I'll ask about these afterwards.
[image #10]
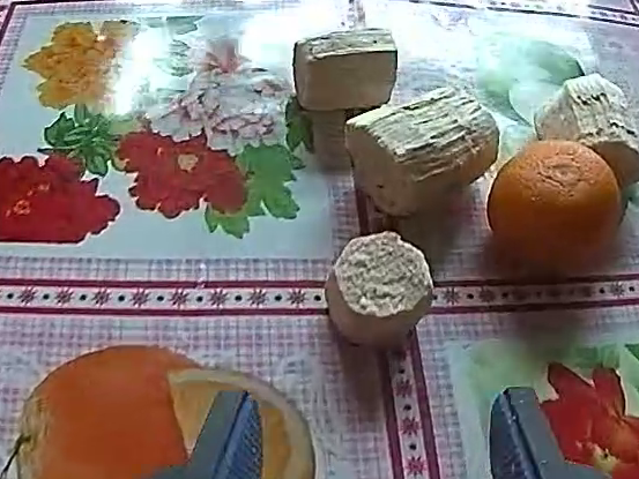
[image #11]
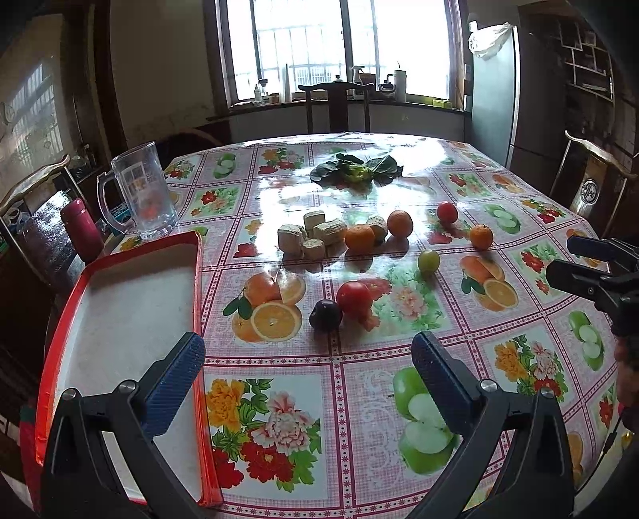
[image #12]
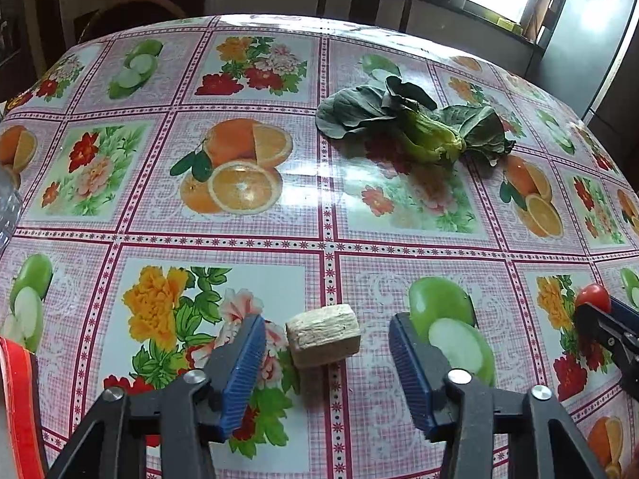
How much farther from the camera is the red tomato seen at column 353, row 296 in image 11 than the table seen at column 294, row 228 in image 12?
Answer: 41 mm
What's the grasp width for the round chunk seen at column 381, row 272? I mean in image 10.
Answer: Approx. 23 mm
